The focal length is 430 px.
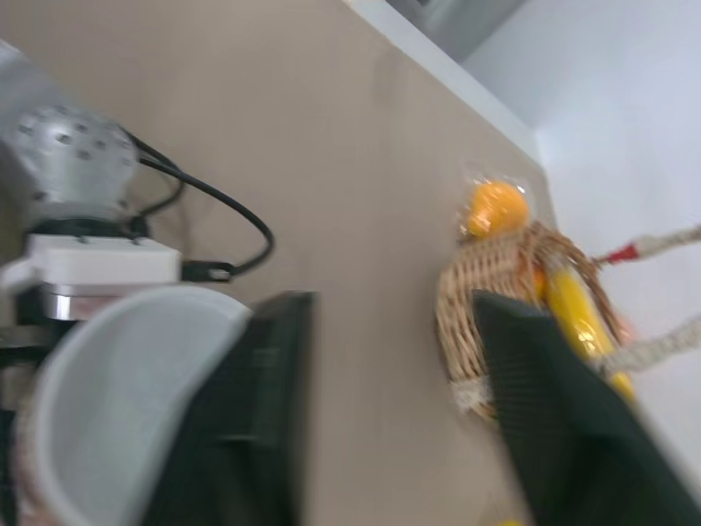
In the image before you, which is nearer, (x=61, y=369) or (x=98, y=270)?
(x=61, y=369)

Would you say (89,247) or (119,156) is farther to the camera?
(119,156)

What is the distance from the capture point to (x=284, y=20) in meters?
0.493

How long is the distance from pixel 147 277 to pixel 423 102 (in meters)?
0.547

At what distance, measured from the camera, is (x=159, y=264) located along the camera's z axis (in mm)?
175

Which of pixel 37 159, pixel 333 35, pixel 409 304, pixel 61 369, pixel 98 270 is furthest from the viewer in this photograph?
pixel 333 35

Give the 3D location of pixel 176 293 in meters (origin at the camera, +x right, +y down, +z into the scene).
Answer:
(-0.053, 0.009, 0.129)

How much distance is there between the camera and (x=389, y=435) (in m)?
0.342

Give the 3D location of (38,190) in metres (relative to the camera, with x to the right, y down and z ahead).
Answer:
(-0.158, -0.037, 0.214)

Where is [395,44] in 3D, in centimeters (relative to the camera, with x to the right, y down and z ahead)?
(6.4, -33.3, 65.1)

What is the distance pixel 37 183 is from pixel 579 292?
0.436 metres

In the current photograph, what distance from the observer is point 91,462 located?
10.9 cm

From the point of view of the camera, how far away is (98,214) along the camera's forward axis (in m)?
0.224

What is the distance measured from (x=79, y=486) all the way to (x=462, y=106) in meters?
0.728

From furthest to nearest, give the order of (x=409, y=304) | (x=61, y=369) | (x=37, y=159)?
(x=409, y=304) > (x=37, y=159) > (x=61, y=369)

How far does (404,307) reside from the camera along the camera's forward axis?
16.45 inches

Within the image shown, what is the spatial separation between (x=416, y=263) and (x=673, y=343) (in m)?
0.232

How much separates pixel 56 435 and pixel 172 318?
0.041m

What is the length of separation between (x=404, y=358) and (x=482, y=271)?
112 millimetres

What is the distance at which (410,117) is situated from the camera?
583 mm

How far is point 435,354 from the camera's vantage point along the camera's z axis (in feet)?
1.370

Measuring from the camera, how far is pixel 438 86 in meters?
0.686

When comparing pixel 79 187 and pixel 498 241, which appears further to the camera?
pixel 498 241
